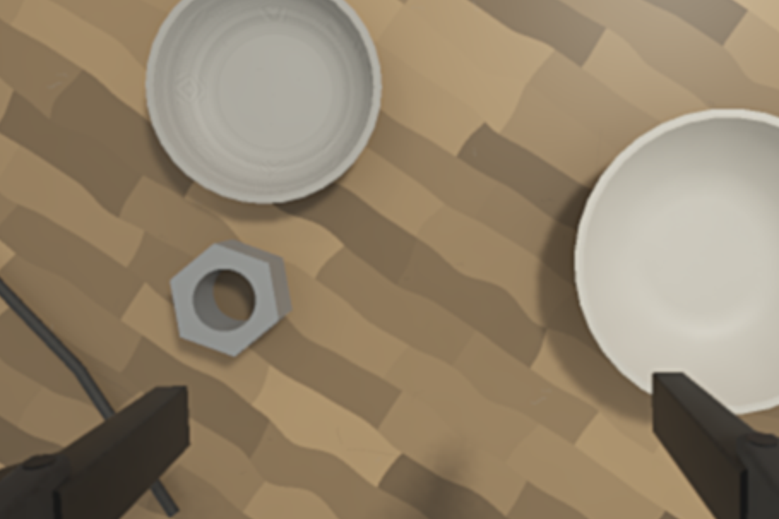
[INFO] offset from gripper axis to the bowl at (262, 84): left: 7.2 centimetres, up: 8.7 centimetres
[INFO] Image-frame vertical shift to point the gripper at the bowl at (728, 257): up
[INFO] in-hand camera vertical offset from the gripper's centerline to point (432, 137): up: 6.6 centimetres
[INFO] end effector lateral offset to the nut: left: 9.4 centimetres
[INFO] fingertip distance (point (738, 16)): 21.4 centimetres
[INFO] Image-frame vertical shift to point the gripper at point (613, 199): up
[INFO] required lateral move for the bowl at (728, 257): right
